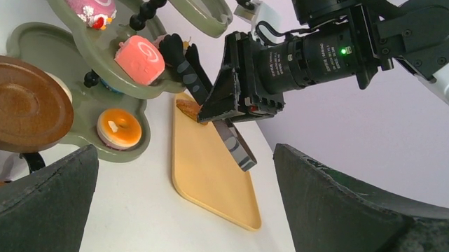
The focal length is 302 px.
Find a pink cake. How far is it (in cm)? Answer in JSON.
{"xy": [140, 59], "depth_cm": 36.8}
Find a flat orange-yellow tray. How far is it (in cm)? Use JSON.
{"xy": [212, 170], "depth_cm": 61.9}
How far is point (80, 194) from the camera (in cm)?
12.4
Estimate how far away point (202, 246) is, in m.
0.460
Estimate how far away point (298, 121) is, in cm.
94.3
